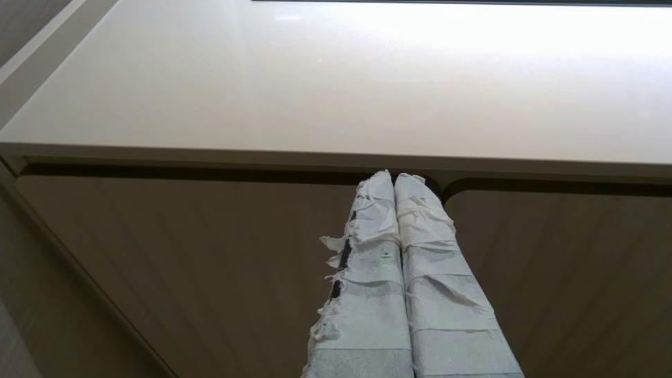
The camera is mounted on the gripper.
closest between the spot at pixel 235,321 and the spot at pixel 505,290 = The spot at pixel 505,290
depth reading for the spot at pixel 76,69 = 49.9 cm
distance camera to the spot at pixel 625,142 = 38.5 cm
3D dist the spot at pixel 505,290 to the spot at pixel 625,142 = 21.2 cm
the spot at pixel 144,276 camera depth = 56.7 cm
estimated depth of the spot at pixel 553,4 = 55.7 cm
